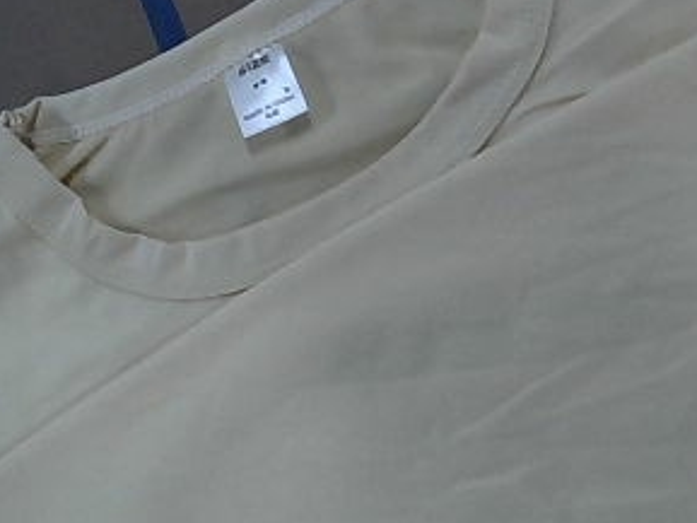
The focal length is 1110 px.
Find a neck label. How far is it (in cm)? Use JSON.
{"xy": [271, 92], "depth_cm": 33.1}
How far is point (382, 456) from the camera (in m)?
0.309
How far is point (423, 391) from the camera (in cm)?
30.6
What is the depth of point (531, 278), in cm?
29.6
